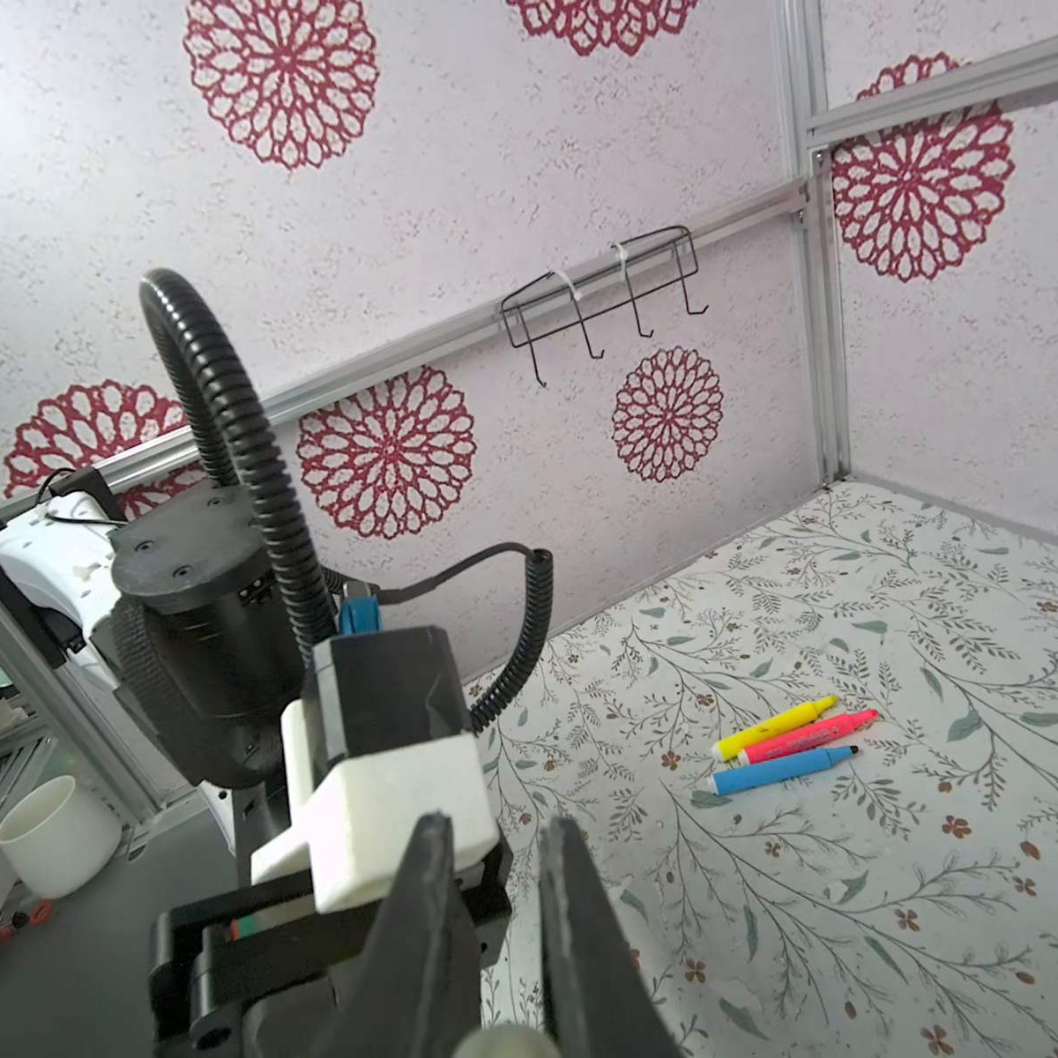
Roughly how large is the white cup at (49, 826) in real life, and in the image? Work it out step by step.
Actual size ≈ 11.8 cm
Opposite edges: (24, 797), (93, 877)
Apparent size = √((93 - 24)² + (877 - 797)²) = 106 px
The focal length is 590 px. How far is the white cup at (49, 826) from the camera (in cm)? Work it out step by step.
Distance from the camera = focal length × actual size / apparent size = 590 × 11.8 / 106 = 65.7 cm
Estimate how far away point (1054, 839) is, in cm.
39.4
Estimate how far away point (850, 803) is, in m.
0.458
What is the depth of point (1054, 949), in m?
0.348
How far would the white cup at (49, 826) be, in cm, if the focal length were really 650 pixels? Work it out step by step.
Distance from the camera = focal length × actual size / apparent size = 650 × 11.8 / 106 = 72.4 cm
